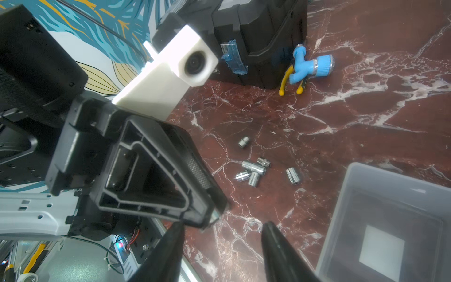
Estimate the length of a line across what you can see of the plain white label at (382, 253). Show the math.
Actual span: about 4.6 cm
Edges: (375, 270), (390, 234)
Span in pixels = sqrt((390 - 375)^2 + (270 - 234)^2) = 39 px
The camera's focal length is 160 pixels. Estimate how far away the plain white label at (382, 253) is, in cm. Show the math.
Depth = focal length * actual span / span in pixels = 160 * 4.6 / 39 = 18.9 cm
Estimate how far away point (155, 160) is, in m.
0.104
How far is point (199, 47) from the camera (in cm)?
12.1
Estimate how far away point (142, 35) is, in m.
0.576
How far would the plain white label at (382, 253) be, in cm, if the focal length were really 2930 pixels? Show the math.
Depth = focal length * actual span / span in pixels = 2930 * 4.6 / 39 = 345.6 cm
